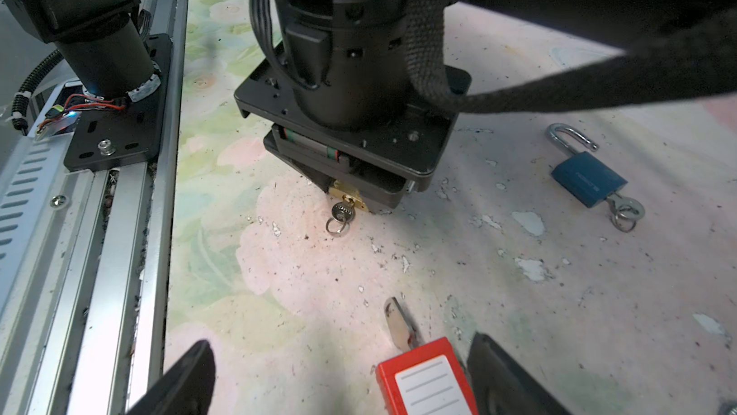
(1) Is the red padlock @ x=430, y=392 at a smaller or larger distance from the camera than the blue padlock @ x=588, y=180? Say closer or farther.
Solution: closer
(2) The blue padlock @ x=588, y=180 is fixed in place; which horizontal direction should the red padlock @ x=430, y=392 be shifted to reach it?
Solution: right
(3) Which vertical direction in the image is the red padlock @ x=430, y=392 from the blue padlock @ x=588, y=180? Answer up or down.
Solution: down
